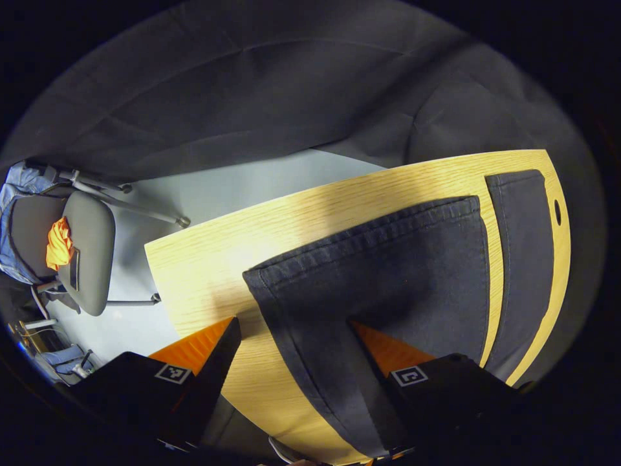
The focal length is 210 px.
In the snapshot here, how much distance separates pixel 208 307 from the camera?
143 mm

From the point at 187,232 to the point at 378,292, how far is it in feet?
0.518

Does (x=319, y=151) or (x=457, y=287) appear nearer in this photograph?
(x=457, y=287)

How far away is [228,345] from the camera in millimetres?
107

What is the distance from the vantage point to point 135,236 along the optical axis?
0.844 meters

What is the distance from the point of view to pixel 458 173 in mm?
158

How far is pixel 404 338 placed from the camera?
0.140 meters

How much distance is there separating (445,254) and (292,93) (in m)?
0.565

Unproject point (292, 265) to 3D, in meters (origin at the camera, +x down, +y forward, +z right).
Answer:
(0.025, 0.140, -0.012)

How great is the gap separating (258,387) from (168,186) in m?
1.174

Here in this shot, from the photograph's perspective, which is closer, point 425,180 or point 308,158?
point 425,180

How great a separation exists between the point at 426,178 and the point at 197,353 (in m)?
0.219

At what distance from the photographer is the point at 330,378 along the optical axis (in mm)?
134

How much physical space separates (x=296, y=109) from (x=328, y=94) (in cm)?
11.2

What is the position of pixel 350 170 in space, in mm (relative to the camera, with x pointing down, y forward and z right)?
(-336, 933, 193)

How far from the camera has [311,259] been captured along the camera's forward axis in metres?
0.141

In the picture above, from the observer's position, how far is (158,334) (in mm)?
821

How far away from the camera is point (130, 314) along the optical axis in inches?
31.66

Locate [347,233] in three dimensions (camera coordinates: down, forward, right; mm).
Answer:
(0, 145, 26)

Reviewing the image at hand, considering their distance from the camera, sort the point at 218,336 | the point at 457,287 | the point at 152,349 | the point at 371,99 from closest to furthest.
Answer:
the point at 218,336 < the point at 457,287 < the point at 371,99 < the point at 152,349

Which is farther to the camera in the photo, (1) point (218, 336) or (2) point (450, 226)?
(2) point (450, 226)

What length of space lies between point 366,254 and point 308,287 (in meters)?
0.049

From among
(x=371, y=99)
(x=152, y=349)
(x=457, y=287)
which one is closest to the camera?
(x=457, y=287)
